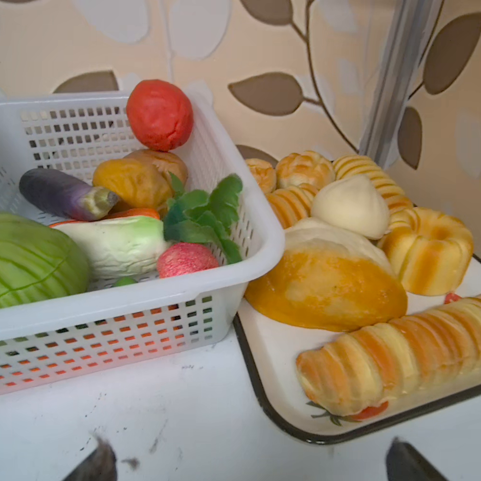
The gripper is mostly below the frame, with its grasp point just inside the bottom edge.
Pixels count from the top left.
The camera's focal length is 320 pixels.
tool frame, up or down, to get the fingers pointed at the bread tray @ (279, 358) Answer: down
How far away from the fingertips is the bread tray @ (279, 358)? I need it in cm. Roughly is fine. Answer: 16
